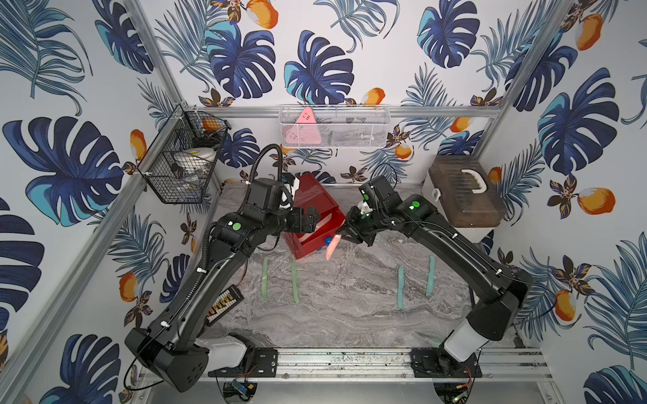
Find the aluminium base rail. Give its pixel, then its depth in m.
(294, 365), 0.772 m
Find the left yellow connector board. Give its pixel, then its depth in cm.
(238, 297), 87.6 cm
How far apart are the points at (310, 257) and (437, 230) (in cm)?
59.5
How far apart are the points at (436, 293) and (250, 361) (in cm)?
65.4
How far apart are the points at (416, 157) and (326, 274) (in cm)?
66.7
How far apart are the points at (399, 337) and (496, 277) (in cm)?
47.2
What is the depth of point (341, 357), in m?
0.774
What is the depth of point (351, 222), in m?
0.642
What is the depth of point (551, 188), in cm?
74.7
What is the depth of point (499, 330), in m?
0.448
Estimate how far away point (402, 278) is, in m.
0.939
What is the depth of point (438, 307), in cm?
87.2
